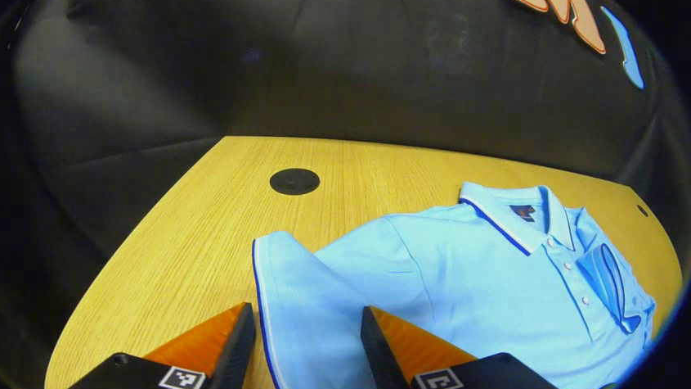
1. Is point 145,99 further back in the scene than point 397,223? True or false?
true
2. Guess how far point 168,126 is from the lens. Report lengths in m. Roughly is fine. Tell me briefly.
0.31 metres.
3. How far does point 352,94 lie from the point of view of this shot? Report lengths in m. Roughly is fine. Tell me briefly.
About 0.33 metres from the camera.
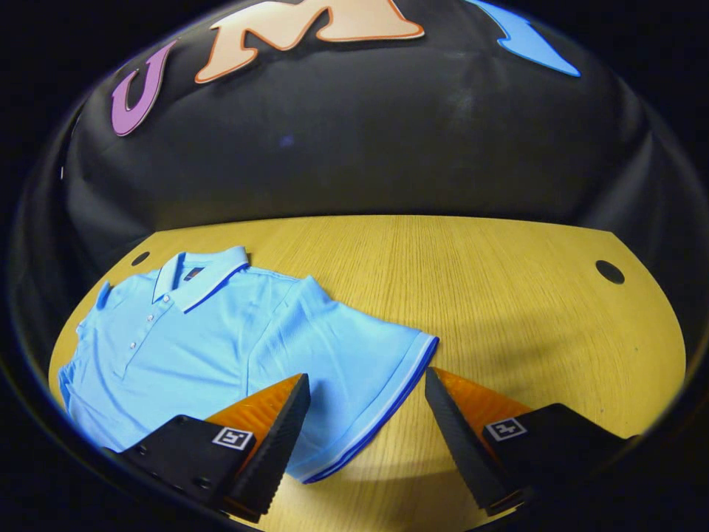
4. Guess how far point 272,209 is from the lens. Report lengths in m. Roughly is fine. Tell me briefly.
0.40 metres.
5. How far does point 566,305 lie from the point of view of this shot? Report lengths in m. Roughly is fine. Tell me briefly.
About 0.18 metres from the camera.
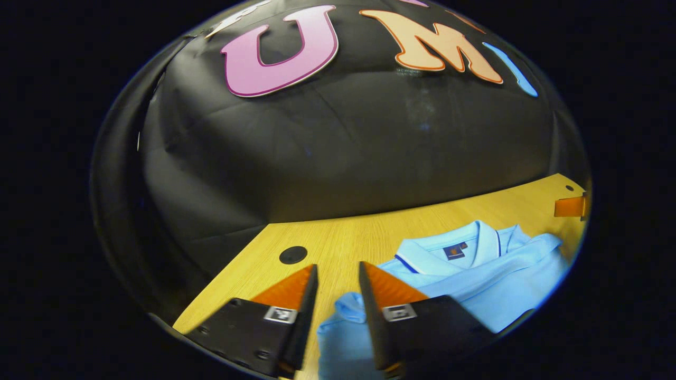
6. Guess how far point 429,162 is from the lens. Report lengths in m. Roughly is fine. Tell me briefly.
0.29 metres.
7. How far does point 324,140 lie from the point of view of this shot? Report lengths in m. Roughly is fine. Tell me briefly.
About 0.30 metres from the camera.
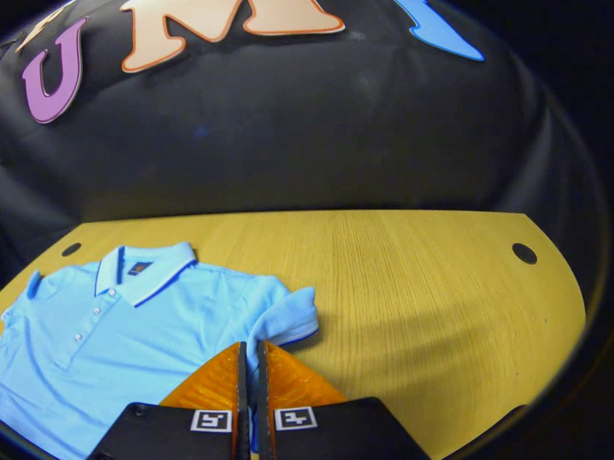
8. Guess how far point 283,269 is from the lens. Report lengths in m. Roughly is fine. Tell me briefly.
0.29 metres.
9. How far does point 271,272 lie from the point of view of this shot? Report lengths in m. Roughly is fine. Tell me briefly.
About 0.28 metres from the camera.
